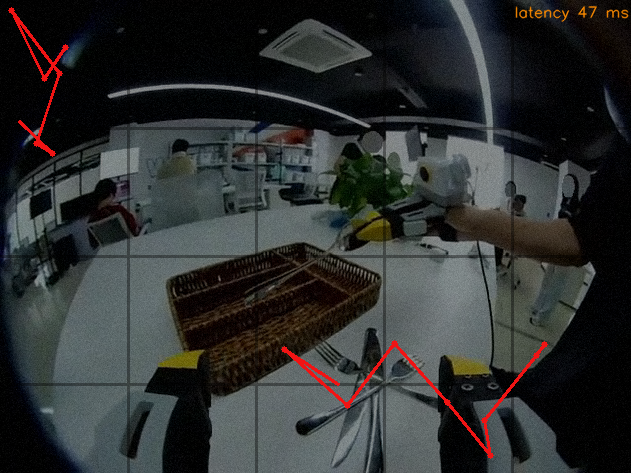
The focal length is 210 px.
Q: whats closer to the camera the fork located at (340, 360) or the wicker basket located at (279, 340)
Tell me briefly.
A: The wicker basket, by the look of it.
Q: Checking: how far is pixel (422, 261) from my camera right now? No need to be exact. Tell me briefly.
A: Roughly 24 in.
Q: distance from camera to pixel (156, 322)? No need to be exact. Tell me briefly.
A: Approximately 10 in.
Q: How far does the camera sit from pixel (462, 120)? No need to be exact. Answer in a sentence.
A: Its depth is about 124 in.
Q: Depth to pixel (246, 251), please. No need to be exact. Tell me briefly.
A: 23 in, roughly.
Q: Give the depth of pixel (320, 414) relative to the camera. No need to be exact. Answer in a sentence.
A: It's about 7 in away.
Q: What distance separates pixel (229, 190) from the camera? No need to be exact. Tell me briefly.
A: Roughly 104 in.
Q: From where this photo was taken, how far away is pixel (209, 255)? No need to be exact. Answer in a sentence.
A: I'd say 21 in.
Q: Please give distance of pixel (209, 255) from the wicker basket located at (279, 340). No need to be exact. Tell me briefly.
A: 17 in
